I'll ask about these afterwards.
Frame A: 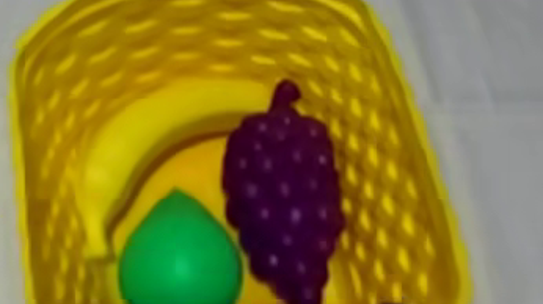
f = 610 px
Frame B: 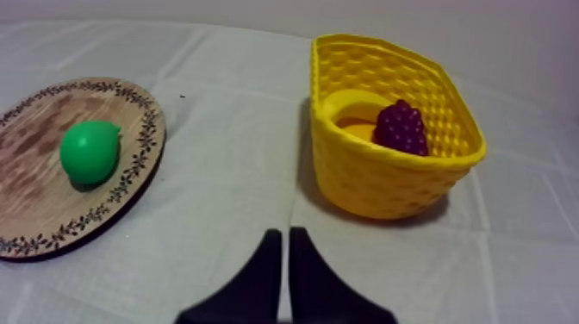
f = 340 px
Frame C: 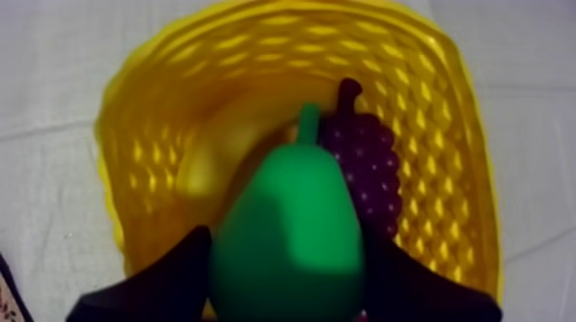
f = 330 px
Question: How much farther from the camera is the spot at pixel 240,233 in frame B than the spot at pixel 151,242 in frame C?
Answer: 16.4 cm

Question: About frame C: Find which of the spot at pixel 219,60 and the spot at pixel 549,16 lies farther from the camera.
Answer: the spot at pixel 549,16

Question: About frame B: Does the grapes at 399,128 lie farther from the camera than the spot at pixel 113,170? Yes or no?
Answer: yes

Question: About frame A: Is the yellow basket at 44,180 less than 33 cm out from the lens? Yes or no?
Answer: yes

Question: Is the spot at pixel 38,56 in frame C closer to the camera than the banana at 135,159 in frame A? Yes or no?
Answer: yes

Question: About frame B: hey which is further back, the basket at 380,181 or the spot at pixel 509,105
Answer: the spot at pixel 509,105

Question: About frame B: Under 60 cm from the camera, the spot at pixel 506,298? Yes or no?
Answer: yes

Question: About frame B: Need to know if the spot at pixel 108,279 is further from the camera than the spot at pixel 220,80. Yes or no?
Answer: no

